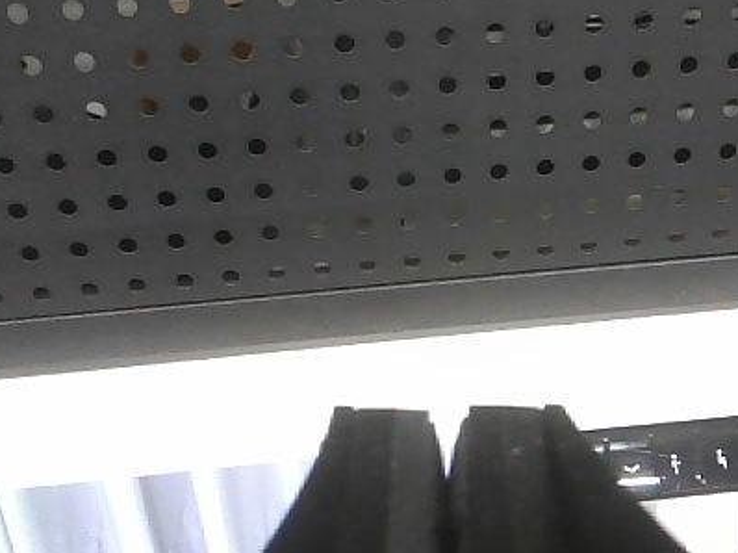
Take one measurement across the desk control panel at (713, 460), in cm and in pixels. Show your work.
Physical size ≈ 2.6 cm
Endpoints: (710, 420), (717, 492)
Apparent size = √((717 − 710)² + (492 − 420)²) = 72 px
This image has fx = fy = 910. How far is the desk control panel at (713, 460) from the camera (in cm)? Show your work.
Distance from the camera = focal length × physical size ÷ apparent size = 910 × 2.6 ÷ 72 = 32.9 cm
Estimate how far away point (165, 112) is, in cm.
30.0
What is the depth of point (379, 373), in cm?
33.5
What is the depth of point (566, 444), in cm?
10.0
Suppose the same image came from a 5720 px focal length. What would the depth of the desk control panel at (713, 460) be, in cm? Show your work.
Distance from the camera = focal length × physical size ÷ apparent size = 5720 × 2.6 ÷ 72 = 206.6 cm
